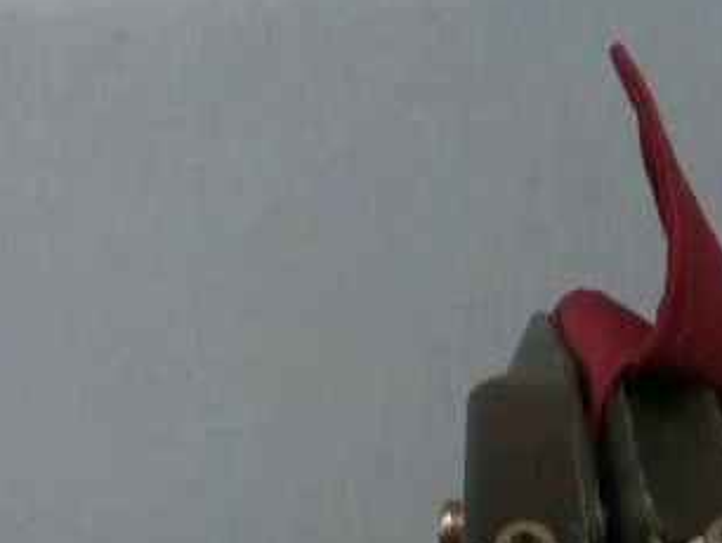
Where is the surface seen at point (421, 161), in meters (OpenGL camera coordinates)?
(0.037, 0.047, -0.451)

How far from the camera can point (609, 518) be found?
3.95 inches

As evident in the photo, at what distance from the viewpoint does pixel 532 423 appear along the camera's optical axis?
0.110 meters

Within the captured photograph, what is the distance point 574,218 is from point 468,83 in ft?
0.286

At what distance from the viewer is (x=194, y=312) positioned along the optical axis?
48.0 cm

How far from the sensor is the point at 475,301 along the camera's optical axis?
1.533ft

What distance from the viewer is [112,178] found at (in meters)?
0.464

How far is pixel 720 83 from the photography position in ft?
1.395

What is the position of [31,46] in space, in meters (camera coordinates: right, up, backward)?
(-0.170, 0.088, -0.452)

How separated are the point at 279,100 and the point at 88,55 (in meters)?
0.101

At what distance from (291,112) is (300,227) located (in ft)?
0.164

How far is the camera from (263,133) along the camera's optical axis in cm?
45.3

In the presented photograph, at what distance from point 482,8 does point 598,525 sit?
0.361 meters

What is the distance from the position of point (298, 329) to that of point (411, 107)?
122mm

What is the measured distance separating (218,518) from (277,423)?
0.216ft

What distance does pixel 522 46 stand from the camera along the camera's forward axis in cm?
43.1

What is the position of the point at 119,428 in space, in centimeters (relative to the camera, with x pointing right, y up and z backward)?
(-14.6, -7.5, -50.2)

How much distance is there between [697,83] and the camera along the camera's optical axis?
427 mm
